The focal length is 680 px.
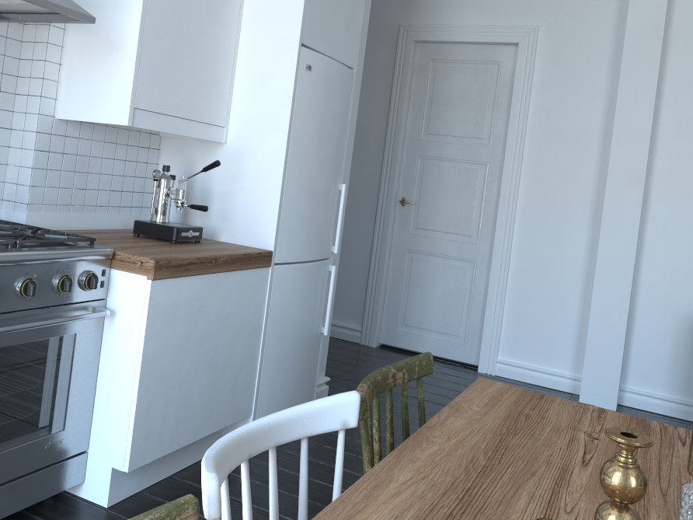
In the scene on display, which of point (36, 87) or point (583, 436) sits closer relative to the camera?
point (583, 436)

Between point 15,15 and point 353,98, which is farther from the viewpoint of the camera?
point 353,98

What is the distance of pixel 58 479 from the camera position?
2.39 meters

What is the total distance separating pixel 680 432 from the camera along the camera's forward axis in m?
1.74

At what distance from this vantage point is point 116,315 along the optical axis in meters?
2.42

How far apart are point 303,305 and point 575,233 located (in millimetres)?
2236

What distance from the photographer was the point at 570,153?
15.2 ft

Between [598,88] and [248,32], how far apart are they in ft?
8.60

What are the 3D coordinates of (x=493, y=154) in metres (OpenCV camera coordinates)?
(1.07, -0.77, 4.92)

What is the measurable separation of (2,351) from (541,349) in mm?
3622

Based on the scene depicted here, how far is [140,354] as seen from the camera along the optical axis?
2.39m

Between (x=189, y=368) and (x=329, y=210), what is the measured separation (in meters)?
1.16

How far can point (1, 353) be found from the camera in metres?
2.09

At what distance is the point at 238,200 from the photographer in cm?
312

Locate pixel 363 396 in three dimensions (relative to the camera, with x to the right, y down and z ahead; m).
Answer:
(0.03, 0.25, 1.32)

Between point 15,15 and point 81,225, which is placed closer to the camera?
point 15,15

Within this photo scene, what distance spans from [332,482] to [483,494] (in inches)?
69.5

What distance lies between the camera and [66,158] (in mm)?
2788

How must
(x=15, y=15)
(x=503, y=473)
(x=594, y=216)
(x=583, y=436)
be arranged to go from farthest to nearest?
(x=594, y=216)
(x=15, y=15)
(x=583, y=436)
(x=503, y=473)

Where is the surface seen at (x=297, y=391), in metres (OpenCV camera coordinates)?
(-0.24, 0.64, 3.45)

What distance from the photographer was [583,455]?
1.50m

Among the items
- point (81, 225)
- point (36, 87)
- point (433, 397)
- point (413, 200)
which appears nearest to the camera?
point (36, 87)

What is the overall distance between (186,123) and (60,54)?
0.56 metres
